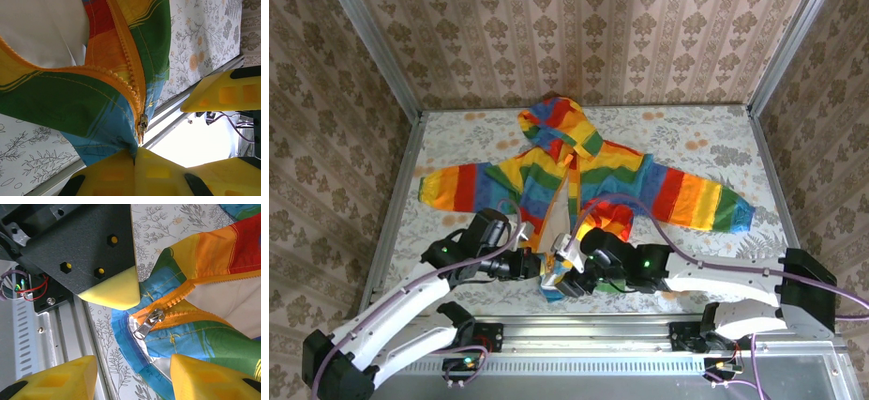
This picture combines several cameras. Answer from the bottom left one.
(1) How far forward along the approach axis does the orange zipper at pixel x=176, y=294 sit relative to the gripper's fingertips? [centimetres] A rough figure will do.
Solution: 3 centimetres in the pointing direction.
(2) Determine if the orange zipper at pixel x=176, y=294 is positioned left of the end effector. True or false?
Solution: False.
